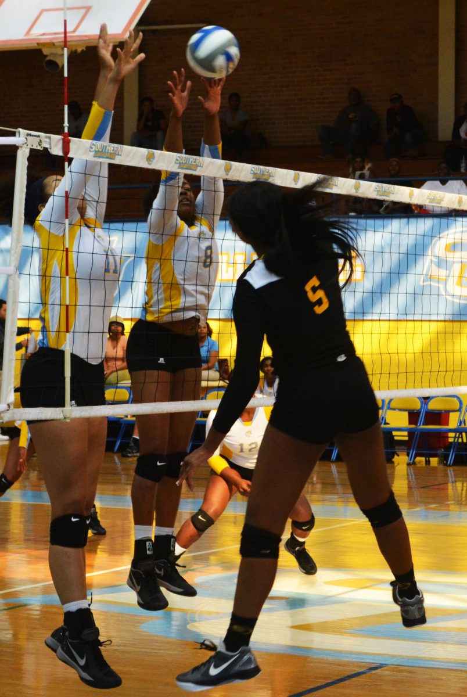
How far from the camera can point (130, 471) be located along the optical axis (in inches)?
440

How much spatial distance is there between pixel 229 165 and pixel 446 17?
13.1 metres

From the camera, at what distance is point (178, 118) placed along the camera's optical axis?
4.84 metres

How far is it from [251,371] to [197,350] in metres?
1.68

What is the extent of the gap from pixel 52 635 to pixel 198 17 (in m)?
16.7

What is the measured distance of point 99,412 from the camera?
13.1 feet

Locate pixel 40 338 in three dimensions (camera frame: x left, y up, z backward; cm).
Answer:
(81, 4, -407)

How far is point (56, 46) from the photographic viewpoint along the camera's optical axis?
11.5 meters

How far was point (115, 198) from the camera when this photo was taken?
53.6 feet

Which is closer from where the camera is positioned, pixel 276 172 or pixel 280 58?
pixel 276 172

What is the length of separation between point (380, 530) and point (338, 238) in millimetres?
1182

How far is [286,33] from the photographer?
18.2m

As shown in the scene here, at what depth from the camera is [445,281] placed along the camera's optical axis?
11875 mm

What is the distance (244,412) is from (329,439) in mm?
2952

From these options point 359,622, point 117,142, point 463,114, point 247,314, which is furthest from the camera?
point 117,142

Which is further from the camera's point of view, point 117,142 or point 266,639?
point 117,142

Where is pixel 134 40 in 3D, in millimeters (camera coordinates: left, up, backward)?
(445, 1385, -4359)

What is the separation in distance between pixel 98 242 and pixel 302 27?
49.2 feet

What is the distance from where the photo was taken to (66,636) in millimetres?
3785

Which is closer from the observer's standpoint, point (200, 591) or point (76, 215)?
point (76, 215)

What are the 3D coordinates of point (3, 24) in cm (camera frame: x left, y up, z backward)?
(299, 420, -1258)

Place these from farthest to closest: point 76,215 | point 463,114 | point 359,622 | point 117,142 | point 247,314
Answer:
point 117,142, point 463,114, point 359,622, point 76,215, point 247,314

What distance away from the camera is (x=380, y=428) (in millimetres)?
3711
